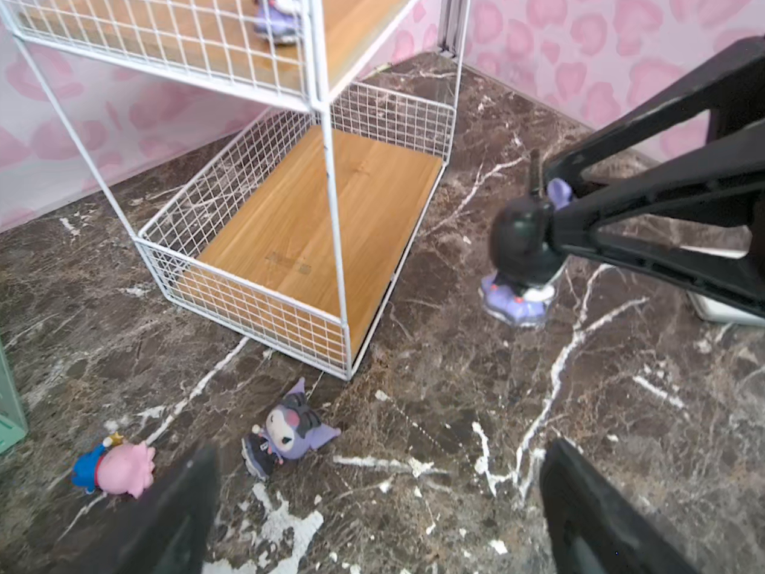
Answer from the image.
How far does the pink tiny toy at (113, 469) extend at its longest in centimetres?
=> 5.1cm
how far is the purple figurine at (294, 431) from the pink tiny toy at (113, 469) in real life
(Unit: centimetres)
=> 12.3cm
